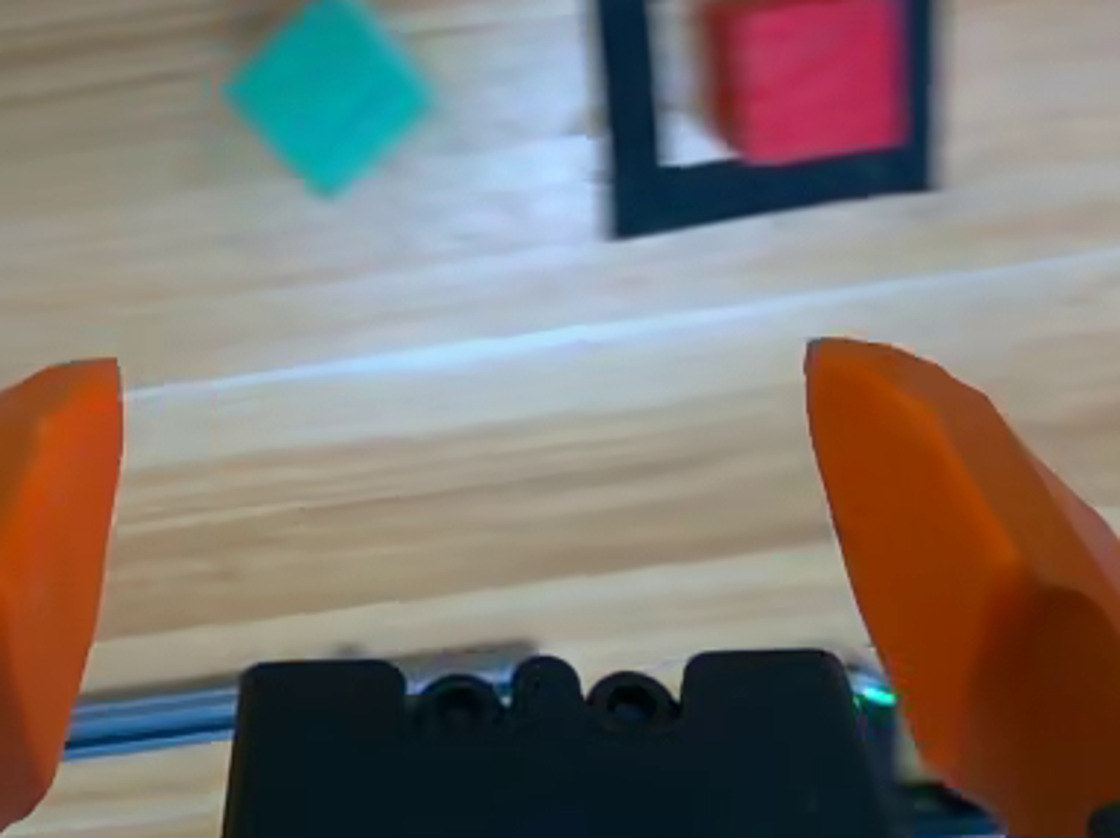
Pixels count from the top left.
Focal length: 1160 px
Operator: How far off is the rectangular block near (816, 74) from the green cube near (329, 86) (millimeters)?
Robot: 125 mm
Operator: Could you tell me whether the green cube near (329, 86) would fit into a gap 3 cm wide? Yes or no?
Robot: no
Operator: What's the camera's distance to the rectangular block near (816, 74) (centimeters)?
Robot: 29.6 cm
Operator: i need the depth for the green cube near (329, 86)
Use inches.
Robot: 11.7 in
